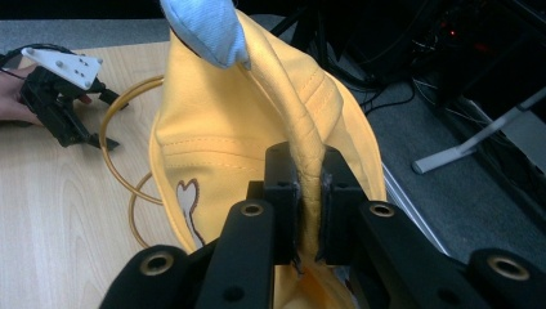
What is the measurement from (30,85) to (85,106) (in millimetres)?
119

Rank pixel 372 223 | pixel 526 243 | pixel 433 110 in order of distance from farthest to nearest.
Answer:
pixel 433 110, pixel 526 243, pixel 372 223

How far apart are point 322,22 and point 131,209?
4.700ft

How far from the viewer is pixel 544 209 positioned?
4.933 ft

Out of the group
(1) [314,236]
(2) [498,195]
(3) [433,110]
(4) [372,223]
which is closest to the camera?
(4) [372,223]

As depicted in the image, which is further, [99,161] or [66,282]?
[99,161]

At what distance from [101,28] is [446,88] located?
1.88 metres

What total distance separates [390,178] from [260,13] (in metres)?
1.18

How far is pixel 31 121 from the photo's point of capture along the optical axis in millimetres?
380

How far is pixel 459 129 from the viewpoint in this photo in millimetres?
1710

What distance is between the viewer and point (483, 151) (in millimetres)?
1652

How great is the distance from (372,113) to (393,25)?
475mm

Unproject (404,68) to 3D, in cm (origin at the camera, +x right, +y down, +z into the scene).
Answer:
(81.8, -52.7, 172.1)

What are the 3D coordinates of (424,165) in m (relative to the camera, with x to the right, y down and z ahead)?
(0.772, 0.058, 1.418)

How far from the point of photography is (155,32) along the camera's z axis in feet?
5.09

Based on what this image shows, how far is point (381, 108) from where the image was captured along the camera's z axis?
1642 mm

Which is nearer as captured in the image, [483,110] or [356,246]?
[356,246]

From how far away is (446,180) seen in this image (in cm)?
144.4

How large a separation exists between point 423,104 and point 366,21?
2.229 ft

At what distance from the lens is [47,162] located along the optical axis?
0.41 metres

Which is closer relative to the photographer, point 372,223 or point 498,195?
point 372,223

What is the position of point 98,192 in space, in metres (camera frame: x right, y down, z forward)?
(-0.250, 0.055, 0.400)

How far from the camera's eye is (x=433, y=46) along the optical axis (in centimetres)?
162.4
